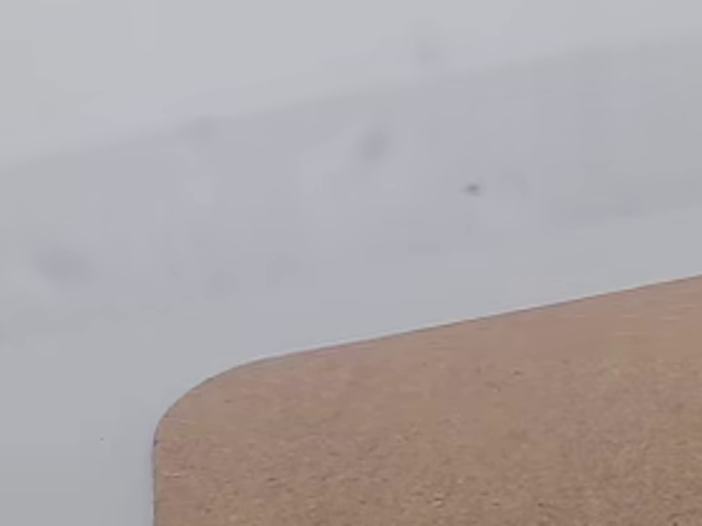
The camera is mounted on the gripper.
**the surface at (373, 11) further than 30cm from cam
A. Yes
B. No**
A. Yes

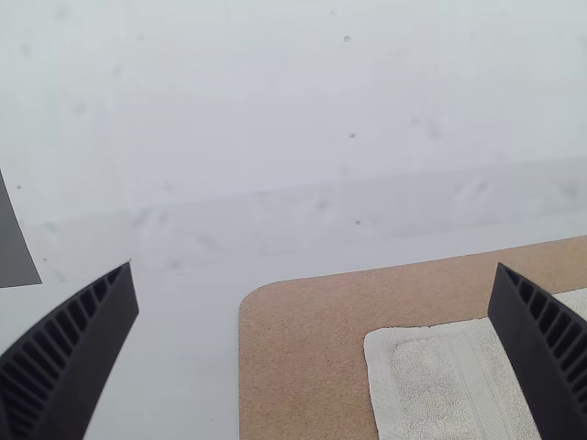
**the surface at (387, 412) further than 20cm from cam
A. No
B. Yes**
B. Yes

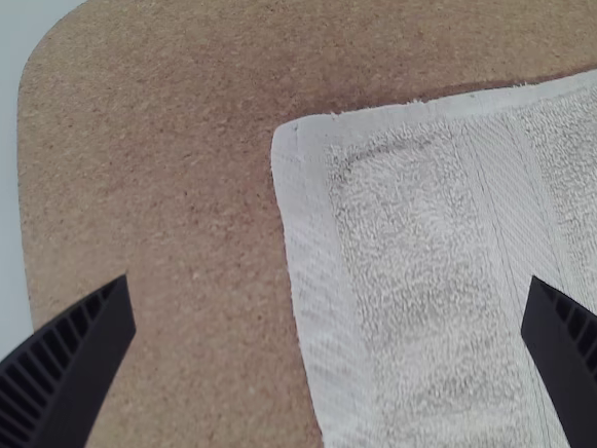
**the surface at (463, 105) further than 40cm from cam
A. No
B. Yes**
A. No

